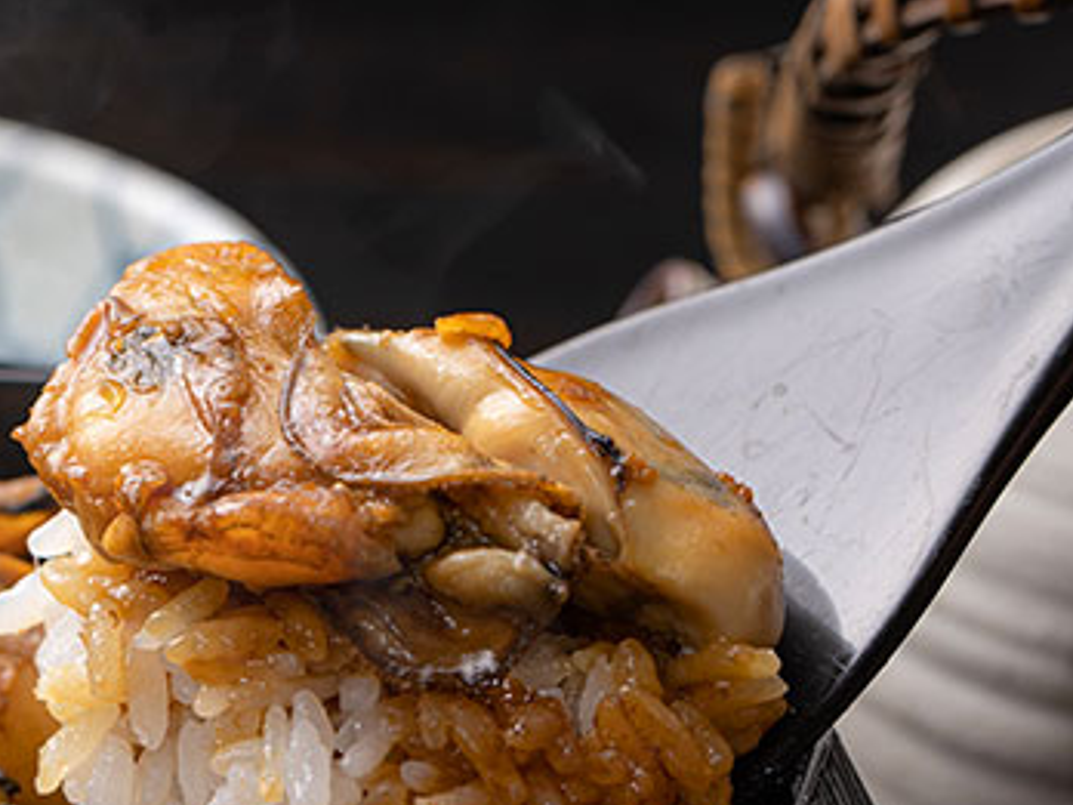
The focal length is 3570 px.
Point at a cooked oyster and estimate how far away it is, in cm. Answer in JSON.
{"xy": [383, 473], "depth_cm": 22.0}
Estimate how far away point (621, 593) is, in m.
0.228
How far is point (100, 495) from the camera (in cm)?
22.3
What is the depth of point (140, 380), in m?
0.226
